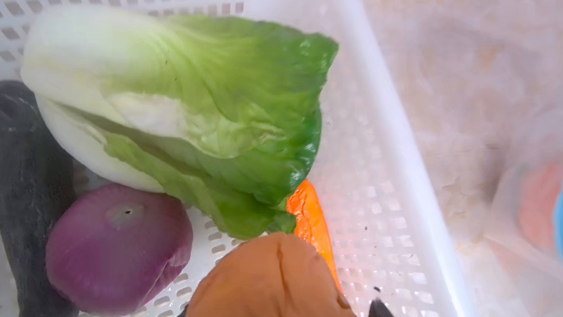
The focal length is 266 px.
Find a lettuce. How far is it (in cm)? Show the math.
Location: (193, 107)
Edge pixels: (27, 85), (318, 143)
Span in the image = sqrt((318 - 27)^2 + (143 - 85)^2) = 297 px
Actual span: about 15.4 cm
Depth = focal length * actual span / span in the image = 266 * 15.4 / 297 = 13.8 cm
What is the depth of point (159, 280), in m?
0.152
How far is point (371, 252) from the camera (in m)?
0.182
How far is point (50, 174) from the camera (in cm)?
16.4
